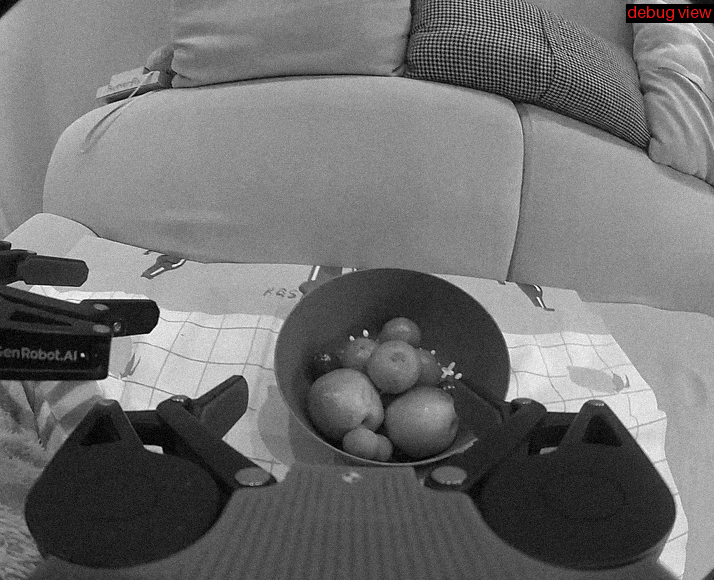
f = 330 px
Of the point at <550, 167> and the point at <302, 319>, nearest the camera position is the point at <302, 319>.
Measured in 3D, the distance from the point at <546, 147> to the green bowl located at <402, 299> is 34.8 cm.
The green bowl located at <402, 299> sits 34.0 cm from the camera.
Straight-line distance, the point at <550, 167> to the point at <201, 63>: 58.9 cm.
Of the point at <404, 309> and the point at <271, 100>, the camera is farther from the point at <271, 100>.
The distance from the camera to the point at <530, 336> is 37.0 cm.
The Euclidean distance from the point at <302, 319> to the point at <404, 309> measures 10.8 cm.
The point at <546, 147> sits 41.2 cm from the camera.
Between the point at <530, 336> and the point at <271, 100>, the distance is 48.6 cm.
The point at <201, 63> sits 41.0 cm from the camera.
